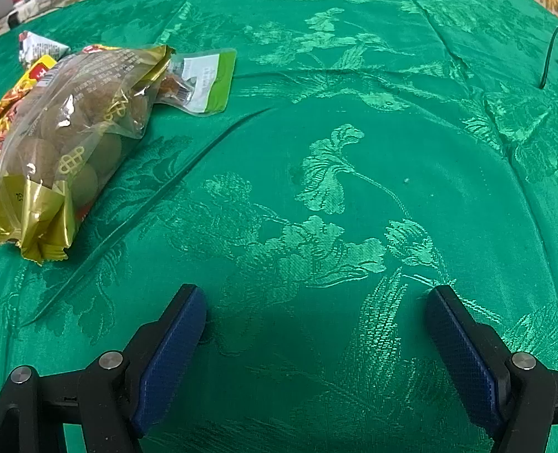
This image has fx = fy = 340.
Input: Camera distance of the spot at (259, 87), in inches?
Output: I'd estimate 7.8 in.
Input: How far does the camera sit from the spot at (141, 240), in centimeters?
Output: The depth is 14.4 cm.
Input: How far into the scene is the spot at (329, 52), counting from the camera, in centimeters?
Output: About 21.8 cm from the camera.
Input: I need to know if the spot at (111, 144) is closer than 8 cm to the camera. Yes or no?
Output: No.
